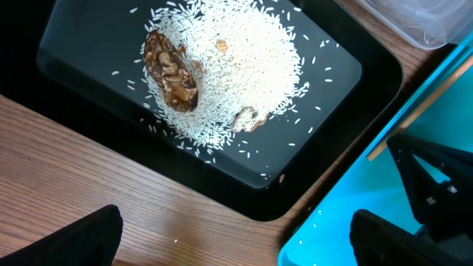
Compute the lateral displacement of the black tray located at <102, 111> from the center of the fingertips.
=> left by 122 millimetres
